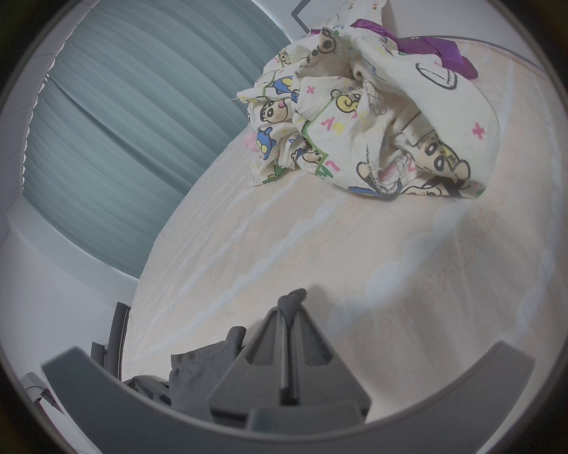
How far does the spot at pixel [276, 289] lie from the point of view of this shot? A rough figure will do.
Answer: 5 in
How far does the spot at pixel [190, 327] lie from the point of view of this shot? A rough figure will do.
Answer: 7 in
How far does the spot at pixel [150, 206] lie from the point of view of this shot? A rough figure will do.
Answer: 49 in
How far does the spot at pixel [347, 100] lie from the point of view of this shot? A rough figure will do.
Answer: 4 in
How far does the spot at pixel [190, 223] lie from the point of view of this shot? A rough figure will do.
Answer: 17 in
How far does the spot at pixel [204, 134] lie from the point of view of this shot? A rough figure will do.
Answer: 42 in
